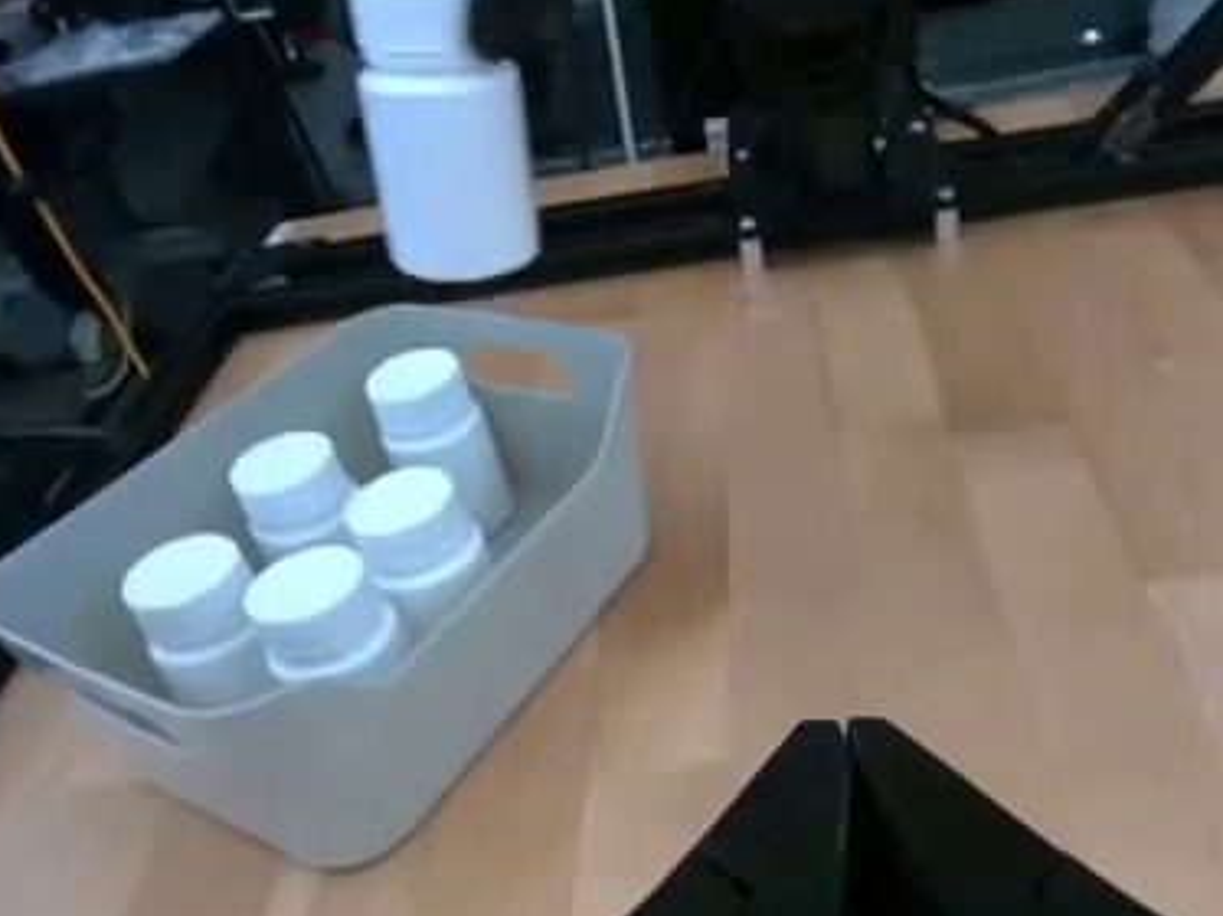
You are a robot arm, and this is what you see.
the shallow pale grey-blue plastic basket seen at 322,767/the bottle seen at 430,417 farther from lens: The bottle
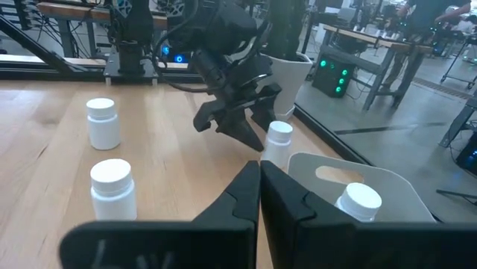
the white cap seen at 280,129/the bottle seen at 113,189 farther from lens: The white cap
